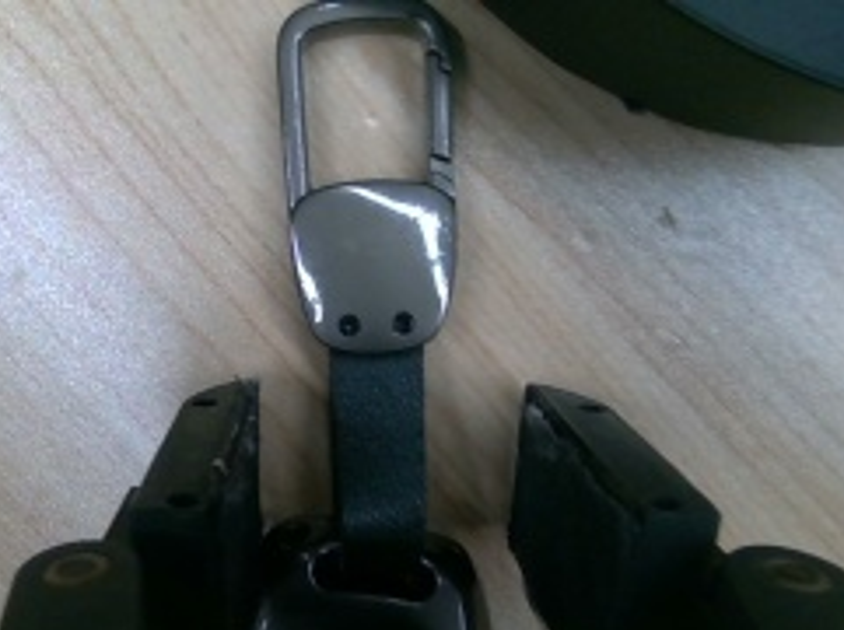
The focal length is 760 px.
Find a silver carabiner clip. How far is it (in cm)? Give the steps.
Position in the image: (372, 225)
Opposite edges: (288, 176), (450, 176)
Span in the image = 450 - 288 = 162 px
True span ~ 2.0 cm
Depth = focal length * true span / span in the image = 760 * 2.0 / 162 = 9.4 cm
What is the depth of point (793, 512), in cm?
11.1
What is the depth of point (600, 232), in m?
0.101
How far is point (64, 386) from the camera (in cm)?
10.8
